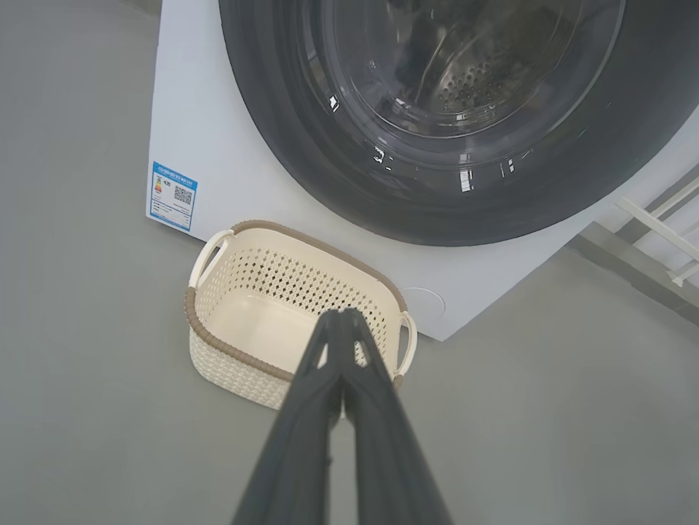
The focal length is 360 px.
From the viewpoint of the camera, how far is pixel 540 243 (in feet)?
1.596

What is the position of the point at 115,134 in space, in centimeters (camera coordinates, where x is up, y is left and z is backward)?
(24.4, 44.6, -66.1)

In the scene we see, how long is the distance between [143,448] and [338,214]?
0.345 meters

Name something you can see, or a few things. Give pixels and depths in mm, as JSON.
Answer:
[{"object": "basket", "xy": [228, 349], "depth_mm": 362}]

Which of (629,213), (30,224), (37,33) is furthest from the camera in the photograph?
(629,213)

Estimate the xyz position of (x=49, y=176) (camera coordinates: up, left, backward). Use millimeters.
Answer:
(136, 474, -542)

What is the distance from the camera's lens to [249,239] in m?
0.501

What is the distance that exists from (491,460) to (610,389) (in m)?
0.505

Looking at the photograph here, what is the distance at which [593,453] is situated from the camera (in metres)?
0.679

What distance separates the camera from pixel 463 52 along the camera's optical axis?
36.6cm

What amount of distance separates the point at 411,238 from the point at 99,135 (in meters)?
0.609

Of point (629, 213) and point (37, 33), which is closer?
point (37, 33)

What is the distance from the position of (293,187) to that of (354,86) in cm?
15.0

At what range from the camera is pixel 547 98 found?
1.218ft

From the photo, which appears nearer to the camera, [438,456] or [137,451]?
[137,451]

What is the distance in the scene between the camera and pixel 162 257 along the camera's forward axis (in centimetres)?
54.6

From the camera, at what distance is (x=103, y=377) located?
1.345 feet

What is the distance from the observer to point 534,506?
0.542 m
